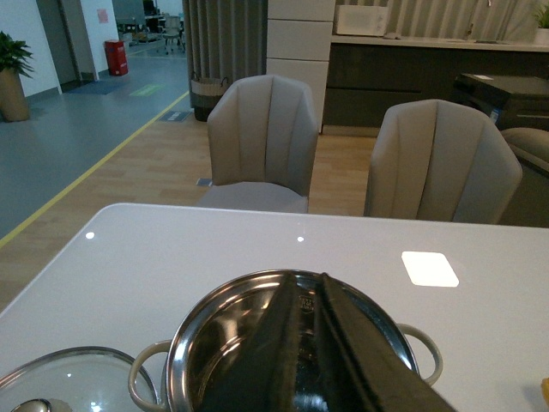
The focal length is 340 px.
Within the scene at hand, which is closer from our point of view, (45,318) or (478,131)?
(45,318)

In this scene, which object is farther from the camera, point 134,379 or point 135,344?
point 135,344

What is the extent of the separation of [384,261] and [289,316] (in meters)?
0.661

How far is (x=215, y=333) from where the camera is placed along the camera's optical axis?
0.386 m

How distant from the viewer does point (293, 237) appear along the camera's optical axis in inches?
29.83

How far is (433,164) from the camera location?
120.0 centimetres

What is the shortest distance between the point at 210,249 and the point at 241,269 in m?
0.093

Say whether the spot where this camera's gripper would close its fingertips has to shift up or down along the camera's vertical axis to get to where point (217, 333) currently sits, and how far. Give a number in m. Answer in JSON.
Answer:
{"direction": "down", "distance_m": 0.117}

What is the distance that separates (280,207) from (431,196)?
576 millimetres

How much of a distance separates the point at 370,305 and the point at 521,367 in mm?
293

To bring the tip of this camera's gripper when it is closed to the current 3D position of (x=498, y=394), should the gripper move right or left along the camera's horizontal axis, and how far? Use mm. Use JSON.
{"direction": "right", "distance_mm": 291}

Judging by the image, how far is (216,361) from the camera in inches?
15.38

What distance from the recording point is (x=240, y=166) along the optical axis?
1.603 m

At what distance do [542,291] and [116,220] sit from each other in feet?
2.922

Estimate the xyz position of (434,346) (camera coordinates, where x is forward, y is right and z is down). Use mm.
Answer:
(376, 177, 149)

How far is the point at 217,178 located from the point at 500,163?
1089 millimetres

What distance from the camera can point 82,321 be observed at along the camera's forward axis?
0.539 m

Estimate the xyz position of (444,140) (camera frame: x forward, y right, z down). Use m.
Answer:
(1.172, 0.588, -0.244)

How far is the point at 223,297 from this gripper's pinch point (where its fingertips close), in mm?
310

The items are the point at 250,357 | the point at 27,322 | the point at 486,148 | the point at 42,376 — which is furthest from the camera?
the point at 486,148

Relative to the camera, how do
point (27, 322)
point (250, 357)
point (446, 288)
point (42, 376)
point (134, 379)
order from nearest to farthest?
point (250, 357)
point (134, 379)
point (42, 376)
point (27, 322)
point (446, 288)

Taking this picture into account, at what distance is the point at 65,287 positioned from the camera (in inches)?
23.58

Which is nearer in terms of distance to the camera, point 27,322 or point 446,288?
point 27,322

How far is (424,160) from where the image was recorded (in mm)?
1196

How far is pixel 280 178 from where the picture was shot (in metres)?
1.591

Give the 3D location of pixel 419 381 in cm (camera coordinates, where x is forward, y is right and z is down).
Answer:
(6.2, 2.7, 3.1)

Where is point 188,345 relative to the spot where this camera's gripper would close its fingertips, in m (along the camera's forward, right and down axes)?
(0.240, -0.095, 0.113)
